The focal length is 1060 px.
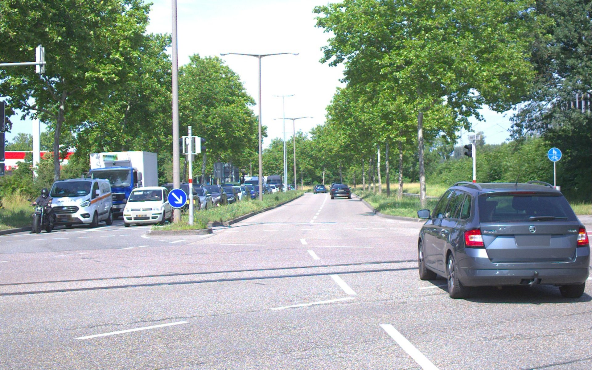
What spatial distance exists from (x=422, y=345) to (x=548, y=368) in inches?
54.4

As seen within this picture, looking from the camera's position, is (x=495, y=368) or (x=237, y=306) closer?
(x=495, y=368)

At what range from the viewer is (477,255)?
12379mm

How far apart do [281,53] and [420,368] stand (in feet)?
206

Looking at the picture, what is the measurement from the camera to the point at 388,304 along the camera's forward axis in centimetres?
1281

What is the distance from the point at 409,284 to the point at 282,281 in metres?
1.90

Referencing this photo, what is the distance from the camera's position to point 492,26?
165 feet

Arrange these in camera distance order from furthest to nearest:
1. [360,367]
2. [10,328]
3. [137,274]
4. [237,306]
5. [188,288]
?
[137,274] → [188,288] → [237,306] → [10,328] → [360,367]

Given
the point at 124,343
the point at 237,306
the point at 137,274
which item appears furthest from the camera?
the point at 137,274

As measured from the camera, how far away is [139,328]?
10.8m

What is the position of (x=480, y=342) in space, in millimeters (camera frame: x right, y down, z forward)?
(1719, 1479, 9756)

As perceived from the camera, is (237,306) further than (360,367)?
Yes

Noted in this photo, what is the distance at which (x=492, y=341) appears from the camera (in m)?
9.89

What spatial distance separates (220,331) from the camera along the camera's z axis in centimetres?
1051

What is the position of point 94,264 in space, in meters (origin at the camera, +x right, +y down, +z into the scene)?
(-3.75, 1.55, 19.86)

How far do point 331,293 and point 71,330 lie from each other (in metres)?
4.36

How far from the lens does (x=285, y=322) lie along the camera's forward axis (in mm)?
11159

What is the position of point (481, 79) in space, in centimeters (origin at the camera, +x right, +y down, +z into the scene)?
(794, -428, 4472)

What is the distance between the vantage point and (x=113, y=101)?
5612 cm

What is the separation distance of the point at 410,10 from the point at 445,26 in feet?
5.92

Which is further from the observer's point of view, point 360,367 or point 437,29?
point 437,29

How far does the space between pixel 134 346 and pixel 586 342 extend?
13.7 ft

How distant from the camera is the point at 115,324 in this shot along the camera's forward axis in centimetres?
1125
